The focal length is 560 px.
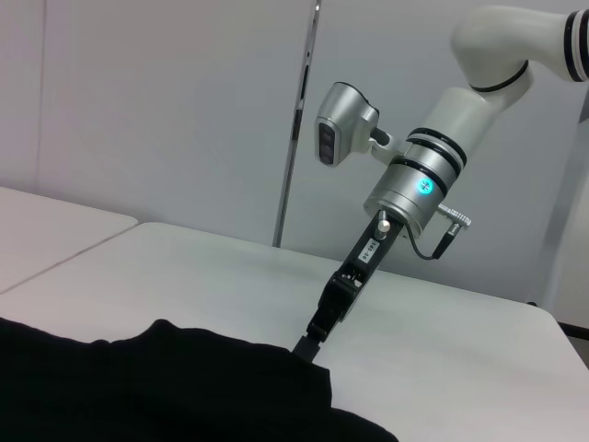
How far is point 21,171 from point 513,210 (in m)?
0.699

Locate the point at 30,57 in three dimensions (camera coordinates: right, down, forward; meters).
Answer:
(-0.358, -0.231, 0.788)

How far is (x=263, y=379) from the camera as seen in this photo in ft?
1.448

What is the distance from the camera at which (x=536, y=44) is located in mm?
435

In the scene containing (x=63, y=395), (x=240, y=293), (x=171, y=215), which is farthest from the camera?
(x=171, y=215)

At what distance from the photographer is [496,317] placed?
67.3 cm

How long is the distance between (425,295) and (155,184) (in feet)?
1.331

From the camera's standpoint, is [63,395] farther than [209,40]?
No

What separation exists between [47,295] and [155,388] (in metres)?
0.192

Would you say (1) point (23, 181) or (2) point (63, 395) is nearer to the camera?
(2) point (63, 395)

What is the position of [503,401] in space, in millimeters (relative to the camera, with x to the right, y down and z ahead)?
(186, 153, 490)

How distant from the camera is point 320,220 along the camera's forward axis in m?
0.786

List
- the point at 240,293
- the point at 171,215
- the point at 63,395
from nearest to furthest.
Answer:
the point at 63,395, the point at 240,293, the point at 171,215

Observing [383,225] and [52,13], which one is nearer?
[383,225]

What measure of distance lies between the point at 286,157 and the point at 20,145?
391mm

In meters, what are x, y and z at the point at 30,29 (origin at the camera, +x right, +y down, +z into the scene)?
(-0.353, -0.268, 0.777)

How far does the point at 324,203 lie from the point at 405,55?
218mm

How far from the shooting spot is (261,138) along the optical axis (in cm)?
76.9

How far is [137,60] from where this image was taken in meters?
0.767

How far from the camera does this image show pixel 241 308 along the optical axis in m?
0.580

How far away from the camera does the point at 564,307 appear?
68.47 inches

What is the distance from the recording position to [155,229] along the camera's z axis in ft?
2.564

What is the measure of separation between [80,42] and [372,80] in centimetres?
39.9
